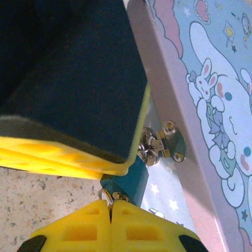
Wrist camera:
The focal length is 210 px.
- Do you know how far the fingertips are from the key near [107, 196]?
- About 0.7 cm.
